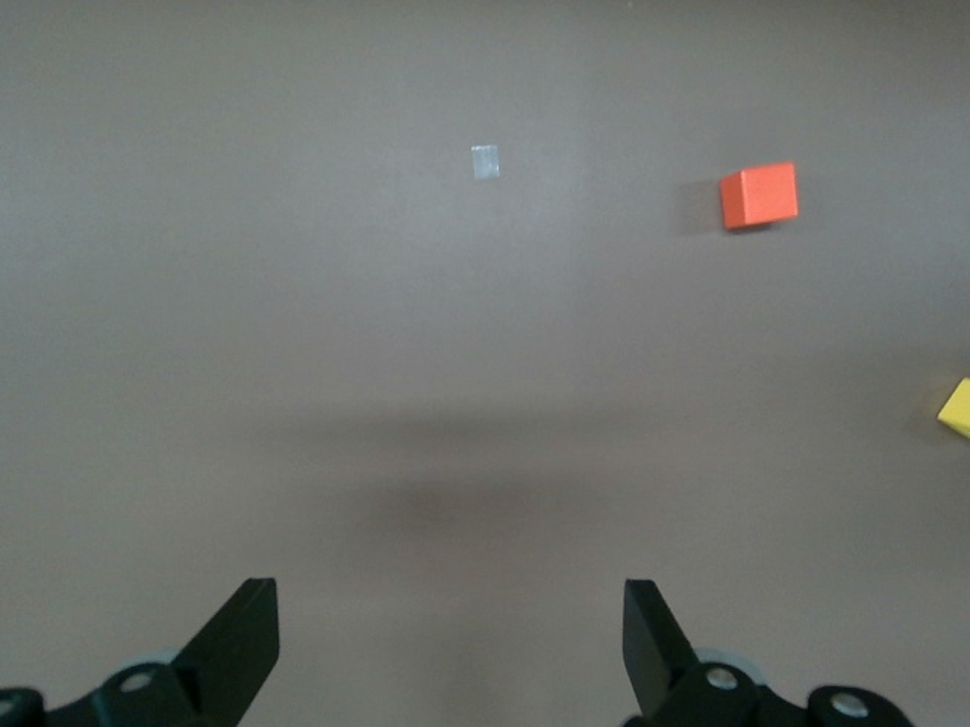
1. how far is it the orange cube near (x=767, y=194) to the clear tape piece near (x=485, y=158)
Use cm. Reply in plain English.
About 26.0 cm apart.
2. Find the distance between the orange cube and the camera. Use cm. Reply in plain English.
Roughly 52.5 cm from the viewpoint.
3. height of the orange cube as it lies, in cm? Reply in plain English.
I'd say 5.0 cm.
